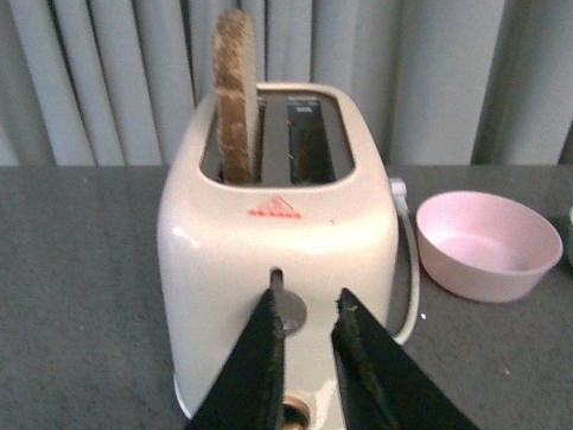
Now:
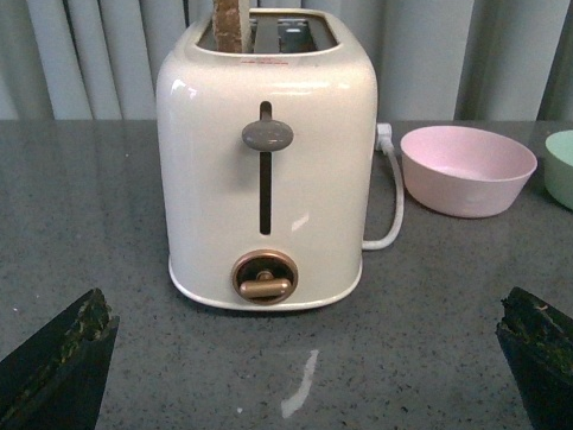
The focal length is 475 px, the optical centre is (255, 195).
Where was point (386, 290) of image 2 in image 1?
hidden
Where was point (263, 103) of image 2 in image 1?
[274, 270]
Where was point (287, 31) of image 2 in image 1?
[297, 110]
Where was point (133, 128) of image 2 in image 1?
[137, 179]
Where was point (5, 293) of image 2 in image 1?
[5, 407]
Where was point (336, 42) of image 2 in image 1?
[351, 158]
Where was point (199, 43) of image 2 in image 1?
[204, 157]
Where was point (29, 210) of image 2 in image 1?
[29, 291]
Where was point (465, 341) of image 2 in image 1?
out of view
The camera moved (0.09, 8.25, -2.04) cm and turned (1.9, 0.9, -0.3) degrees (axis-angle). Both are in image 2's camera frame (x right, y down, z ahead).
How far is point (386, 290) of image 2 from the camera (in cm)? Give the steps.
Match in image 1: hidden, so can't triangulate
Depth by eye ≈ 32.8 cm
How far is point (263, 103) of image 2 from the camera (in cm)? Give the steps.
Match in image 1: (274, 270)
Lens distortion: small
Without the rotation = (274, 270) rotated by (-1.9, -0.9, 0.3) degrees = (266, 286)
Disparity in y = 286 − 103 = 183 px
Pixels from centre = 286 − 195 = 91 px
Depth = (focal length × move down − pixels from centre × move ahead) ÷ disparity = (475 × 8.25 − 91 × (-2.04)) ÷ 183 = (3918.75 − (-185.64)) ÷ 183 = 4104.39 ÷ 183 = 22.4 cm
